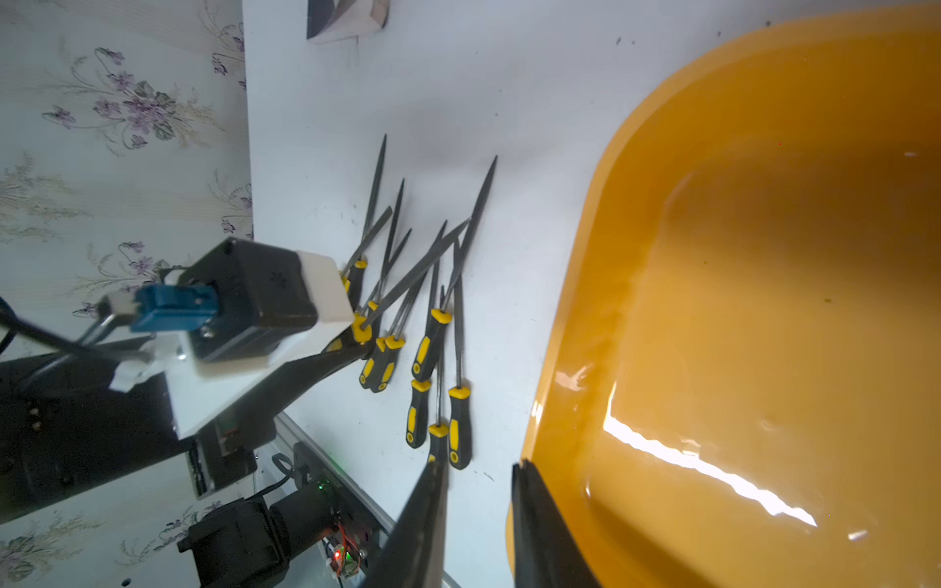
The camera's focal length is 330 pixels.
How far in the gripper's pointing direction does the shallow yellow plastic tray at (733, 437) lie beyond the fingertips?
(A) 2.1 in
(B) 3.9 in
(A)
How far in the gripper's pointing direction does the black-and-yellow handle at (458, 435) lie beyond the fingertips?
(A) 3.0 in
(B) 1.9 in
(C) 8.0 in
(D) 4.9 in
(D)
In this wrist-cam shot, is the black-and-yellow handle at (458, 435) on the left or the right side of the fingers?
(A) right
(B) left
(B)
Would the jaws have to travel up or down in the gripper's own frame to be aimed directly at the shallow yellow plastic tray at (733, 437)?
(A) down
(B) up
(A)
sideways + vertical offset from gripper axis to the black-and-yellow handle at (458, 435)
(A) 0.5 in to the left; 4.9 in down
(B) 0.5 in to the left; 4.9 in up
(A)
